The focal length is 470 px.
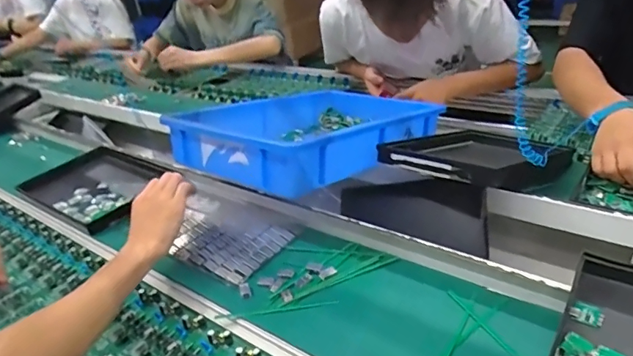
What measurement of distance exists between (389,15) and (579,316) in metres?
0.653

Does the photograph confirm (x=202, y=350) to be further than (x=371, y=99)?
No

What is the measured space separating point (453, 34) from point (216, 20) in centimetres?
92.6

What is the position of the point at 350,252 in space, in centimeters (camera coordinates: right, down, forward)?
(4.7, 10.3, 65.2)

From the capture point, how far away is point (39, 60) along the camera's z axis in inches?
92.03

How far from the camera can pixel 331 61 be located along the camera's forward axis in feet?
4.428

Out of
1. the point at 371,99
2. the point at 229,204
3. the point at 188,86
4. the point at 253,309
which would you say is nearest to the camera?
the point at 253,309

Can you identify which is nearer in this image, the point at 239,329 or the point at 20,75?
the point at 239,329

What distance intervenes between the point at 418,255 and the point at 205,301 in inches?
11.10

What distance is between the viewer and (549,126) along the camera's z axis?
0.933m

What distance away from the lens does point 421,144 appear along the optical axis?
0.788 meters

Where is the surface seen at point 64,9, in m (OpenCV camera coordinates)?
(-1.090, -0.730, 2.085)

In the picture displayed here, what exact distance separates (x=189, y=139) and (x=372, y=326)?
15.48 inches

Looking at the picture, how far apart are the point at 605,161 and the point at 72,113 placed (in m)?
1.517

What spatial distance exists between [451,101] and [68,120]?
3.983ft

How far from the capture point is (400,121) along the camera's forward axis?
77.1 cm

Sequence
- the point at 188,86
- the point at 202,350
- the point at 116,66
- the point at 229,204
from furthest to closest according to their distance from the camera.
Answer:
the point at 116,66 > the point at 188,86 > the point at 229,204 > the point at 202,350

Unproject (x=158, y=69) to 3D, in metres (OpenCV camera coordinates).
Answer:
(-0.567, -0.390, 1.712)

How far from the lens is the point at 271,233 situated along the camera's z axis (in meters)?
0.712

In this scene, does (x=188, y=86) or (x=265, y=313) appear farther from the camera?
(x=188, y=86)

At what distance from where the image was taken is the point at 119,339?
0.587 meters

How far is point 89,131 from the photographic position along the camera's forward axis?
109.6cm

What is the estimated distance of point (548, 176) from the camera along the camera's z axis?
744 millimetres
